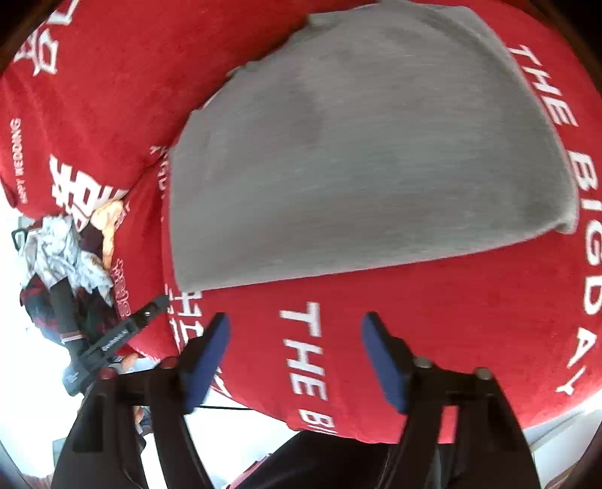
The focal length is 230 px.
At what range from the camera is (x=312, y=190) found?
0.19 metres

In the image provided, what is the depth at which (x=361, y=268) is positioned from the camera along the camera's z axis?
0.17 metres

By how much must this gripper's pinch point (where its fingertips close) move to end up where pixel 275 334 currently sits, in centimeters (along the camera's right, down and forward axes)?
(-2.2, 4.4, 10.1)

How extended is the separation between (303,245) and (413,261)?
8.9 centimetres

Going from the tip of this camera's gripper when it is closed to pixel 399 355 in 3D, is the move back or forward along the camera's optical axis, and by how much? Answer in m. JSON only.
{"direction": "back", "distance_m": 0.052}

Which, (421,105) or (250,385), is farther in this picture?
(250,385)

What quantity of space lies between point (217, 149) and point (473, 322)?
0.33 m

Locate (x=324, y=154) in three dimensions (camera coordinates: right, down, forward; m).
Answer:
(0.024, -0.085, 0.184)

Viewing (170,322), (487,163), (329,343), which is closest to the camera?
(487,163)

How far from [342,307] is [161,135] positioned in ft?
1.49

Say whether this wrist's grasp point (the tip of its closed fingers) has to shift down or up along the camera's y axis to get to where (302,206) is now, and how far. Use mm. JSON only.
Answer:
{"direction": "up", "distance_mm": 78}

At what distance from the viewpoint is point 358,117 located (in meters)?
0.17

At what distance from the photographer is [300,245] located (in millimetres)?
196

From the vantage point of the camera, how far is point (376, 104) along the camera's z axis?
0.511 feet

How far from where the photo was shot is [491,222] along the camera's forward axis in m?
0.11

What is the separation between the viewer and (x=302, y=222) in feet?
0.64

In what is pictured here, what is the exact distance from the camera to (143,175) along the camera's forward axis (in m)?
0.48

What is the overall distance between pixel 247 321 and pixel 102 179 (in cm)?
52.6

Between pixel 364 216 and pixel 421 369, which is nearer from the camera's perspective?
pixel 421 369

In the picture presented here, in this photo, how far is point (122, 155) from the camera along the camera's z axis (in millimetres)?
371

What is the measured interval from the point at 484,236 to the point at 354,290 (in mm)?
108

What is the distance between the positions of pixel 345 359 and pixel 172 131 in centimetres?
48.3

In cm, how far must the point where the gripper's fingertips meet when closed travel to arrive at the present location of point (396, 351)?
6.2

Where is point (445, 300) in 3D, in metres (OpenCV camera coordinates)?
(0.106, 0.032, 0.138)

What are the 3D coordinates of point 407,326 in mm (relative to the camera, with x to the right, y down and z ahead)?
(83, 53, 155)

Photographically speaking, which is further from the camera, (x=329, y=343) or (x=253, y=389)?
(x=253, y=389)

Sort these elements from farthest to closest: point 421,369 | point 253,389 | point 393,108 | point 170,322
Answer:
point 170,322 > point 253,389 > point 393,108 > point 421,369
